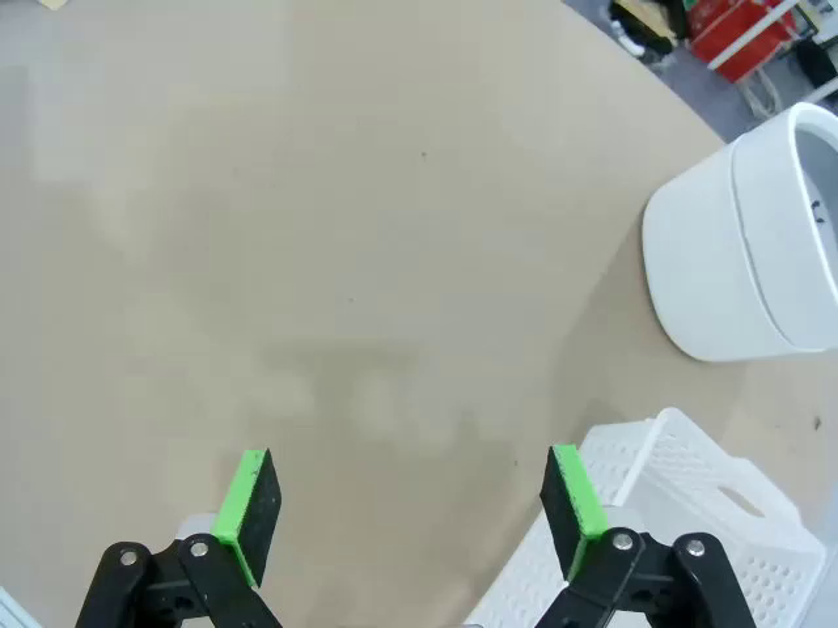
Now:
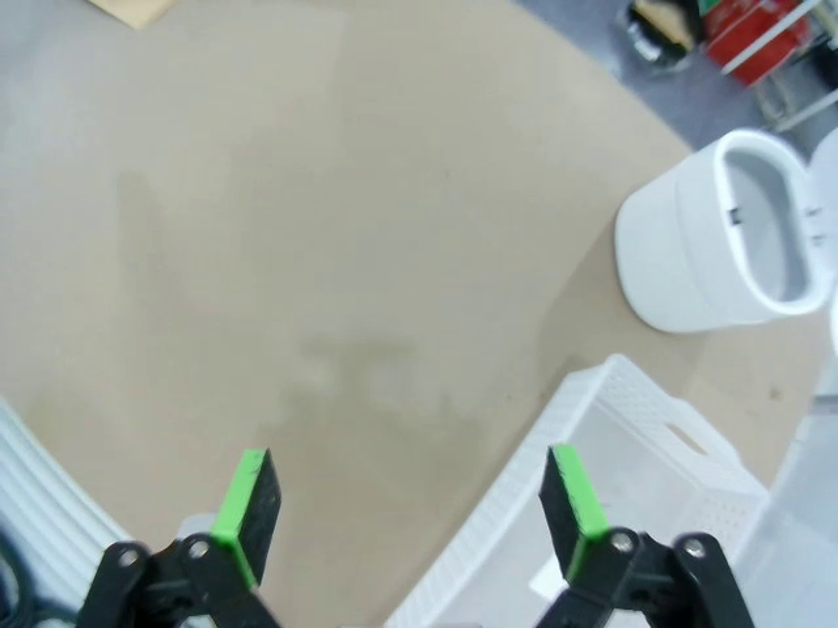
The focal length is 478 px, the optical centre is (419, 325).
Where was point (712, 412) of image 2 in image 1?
[757, 454]
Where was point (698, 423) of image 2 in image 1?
[761, 484]
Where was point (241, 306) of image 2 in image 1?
[146, 353]
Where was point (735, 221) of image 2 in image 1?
[816, 218]
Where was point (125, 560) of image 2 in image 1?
on the gripper
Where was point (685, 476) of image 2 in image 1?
[727, 534]
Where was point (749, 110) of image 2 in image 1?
[738, 107]
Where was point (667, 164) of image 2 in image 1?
[694, 150]
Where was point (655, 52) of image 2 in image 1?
[640, 48]
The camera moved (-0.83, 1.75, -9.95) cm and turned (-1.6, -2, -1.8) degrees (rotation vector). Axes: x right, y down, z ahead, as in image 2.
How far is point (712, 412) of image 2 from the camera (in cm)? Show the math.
In image 1: (757, 454)
Lens distortion: too large to triangulate
Estimated depth ~ 38.6 cm
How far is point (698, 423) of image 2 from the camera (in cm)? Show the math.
In image 1: (761, 484)
Lens distortion: too large to triangulate
Estimated depth ~ 30.0 cm
